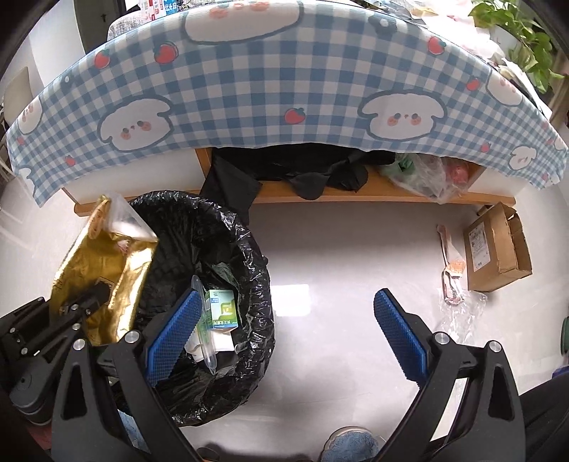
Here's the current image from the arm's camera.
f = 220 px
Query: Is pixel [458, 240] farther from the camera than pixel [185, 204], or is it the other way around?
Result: pixel [458, 240]
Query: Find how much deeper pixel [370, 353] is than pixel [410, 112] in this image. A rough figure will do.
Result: 0.19 m
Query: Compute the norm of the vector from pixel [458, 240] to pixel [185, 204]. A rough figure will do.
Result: 0.72 m
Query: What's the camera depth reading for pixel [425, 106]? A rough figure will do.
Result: 0.20 m
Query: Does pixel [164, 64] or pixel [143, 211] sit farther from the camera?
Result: pixel [143, 211]
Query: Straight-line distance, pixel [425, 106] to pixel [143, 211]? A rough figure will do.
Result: 0.39 m
